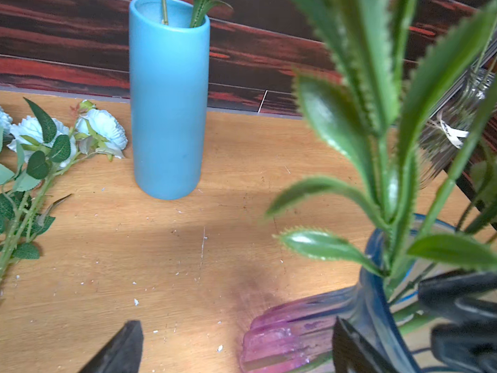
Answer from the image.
Guess how far the blue vase at (168,50) is from the lens.
Answer:
It's about 209 mm away.
Guess how far the long green stem at (19,224) is from the lens.
Answer:
It's about 273 mm away.
sideways + vertical offset from gripper axis to the blue vase at (168,50)
Answer:
56 mm to the left and 102 mm up to line up with the blue vase at (168,50).
how far left-right is the long green stem at (19,224) relative to the hand
Answer:
It's 247 mm to the left.
